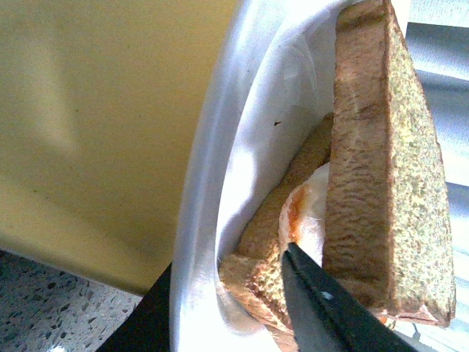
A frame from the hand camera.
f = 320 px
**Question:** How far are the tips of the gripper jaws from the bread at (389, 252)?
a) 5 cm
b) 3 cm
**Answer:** a) 5 cm

